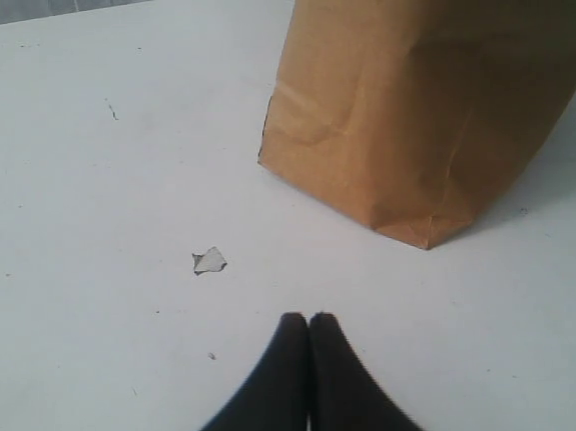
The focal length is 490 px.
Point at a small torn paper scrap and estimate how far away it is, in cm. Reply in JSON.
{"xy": [213, 262], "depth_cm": 30.6}
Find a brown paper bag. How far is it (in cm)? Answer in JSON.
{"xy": [411, 109], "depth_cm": 27.2}
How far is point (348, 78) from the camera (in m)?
0.281
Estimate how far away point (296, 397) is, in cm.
8.1
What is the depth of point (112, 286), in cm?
29.1
